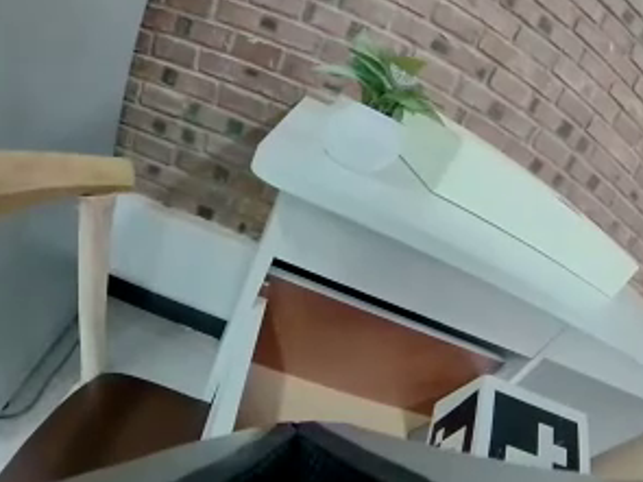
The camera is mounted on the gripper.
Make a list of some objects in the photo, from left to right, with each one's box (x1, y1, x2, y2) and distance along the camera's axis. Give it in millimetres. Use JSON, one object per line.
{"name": "green potted plant", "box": [320, 37, 440, 172], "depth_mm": 206}
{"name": "cardboard box", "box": [401, 116, 636, 297], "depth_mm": 276}
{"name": "black white marker cube", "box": [429, 375, 591, 473], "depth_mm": 126}

